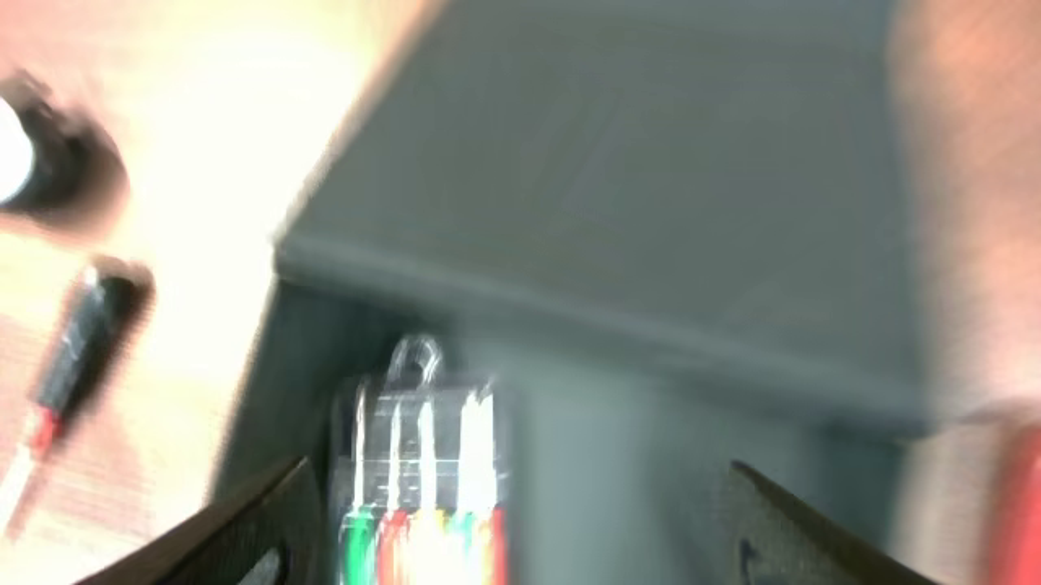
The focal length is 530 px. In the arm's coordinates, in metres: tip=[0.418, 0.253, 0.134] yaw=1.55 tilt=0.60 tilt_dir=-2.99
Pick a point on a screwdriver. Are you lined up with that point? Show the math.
Screwdriver: pixel (114, 285)
Where the gripper would land if it went straight down: (553, 423)
Error right in the image ≈ -0.208 m
Error up in the image ≈ 0.062 m
Image right, in the arm's axes = (cos(yaw), sin(yaw)) = (cos(1.55), sin(1.55)) = (0.021, 1.000)
Image up, in the arm's axes = (-sin(yaw), cos(yaw)) = (-1.000, 0.021)
Move = error right * image right + error up * image up = -0.208 * (0.021, 1.000) + 0.062 * (-1.000, 0.021) = (-0.066, -0.207) m
New position = tip + move = (0.418, 0.253) + (-0.066, -0.207) = (0.352, 0.046) m
Length of the move = sqrt((-0.066)^2 + (-0.207)^2) = 0.217 m
Lined up (within 0.02 m)? 0.217 >= 0.02, so no
